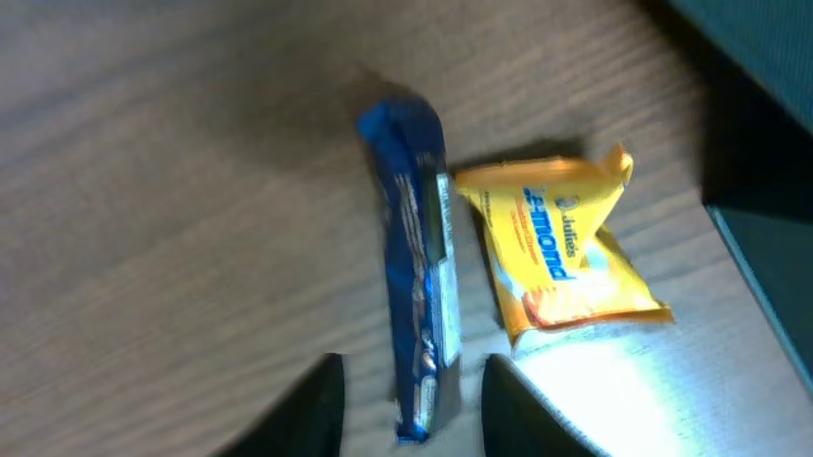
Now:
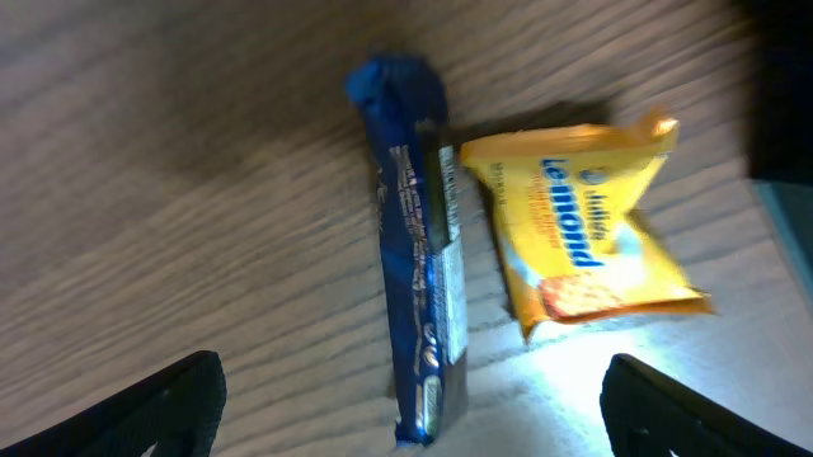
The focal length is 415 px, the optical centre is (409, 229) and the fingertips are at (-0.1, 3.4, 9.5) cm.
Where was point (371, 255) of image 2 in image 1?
[376, 269]
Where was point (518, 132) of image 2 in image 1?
[504, 165]
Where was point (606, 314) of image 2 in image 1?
[581, 323]
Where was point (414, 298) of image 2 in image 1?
[414, 308]
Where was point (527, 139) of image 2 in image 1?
[512, 171]
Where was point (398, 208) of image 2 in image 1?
[401, 229]
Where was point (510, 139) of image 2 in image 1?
[497, 171]
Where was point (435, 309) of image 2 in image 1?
[432, 316]
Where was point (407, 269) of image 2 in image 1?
[408, 282]
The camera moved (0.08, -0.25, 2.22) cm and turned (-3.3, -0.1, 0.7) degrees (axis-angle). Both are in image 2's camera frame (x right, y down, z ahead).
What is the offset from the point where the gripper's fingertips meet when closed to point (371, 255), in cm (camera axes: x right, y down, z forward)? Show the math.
Match in image 1: (376, 269)
Lens distortion: small, but the point shifts too little to triangulate reliably
Depth ~ 16.5 cm
Right of the camera = (x - centre x) * depth / focal length = (371 - 409) * 16.5 / 415 = -1.5 cm
Down from the camera = (y - centre y) * depth / focal length = (255 - 229) * 16.5 / 415 = 1.0 cm
From the fingertips = (right, down, depth) - fingertips = (-1.5, 1.0, 16.5) - (-0.1, 3.4, 9.5) = (-1.4, -2.4, 7.0) cm
Is that point where the fingertips would close? no
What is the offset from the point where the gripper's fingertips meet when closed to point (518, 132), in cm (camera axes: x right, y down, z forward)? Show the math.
Match in image 1: (504, 165)
Lens distortion: small, but the point shifts too little to triangulate reliably
Depth ~ 14.1 cm
Right of the camera = (x - centre x) * depth / focal length = (518 - 409) * 14.1 / 415 = 3.7 cm
Down from the camera = (y - centre y) * depth / focal length = (132 - 229) * 14.1 / 415 = -3.3 cm
From the fingertips = (right, down, depth) - fingertips = (3.7, -3.3, 14.1) - (-0.1, 3.4, 9.5) = (3.8, -6.7, 4.6) cm
Is that point where the fingertips would close? no
